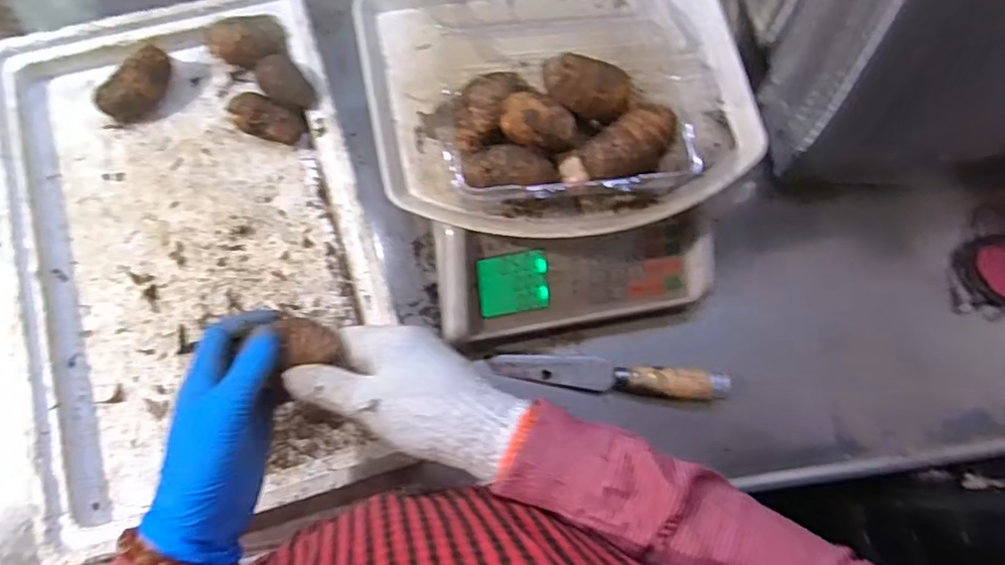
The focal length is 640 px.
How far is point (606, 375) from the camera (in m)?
0.538
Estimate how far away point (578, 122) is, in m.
0.421
